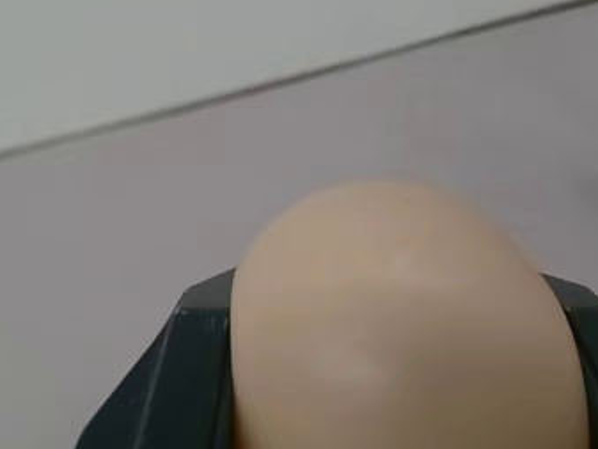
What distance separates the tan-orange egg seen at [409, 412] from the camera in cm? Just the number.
6.2
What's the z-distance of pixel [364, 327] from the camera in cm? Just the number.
6.5
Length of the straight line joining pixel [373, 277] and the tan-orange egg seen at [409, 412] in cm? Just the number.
1.3
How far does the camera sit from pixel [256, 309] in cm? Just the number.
7.0
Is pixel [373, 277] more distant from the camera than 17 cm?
Nope.
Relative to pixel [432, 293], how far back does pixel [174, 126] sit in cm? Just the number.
7.8
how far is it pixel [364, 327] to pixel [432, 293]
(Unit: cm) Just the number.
0.7
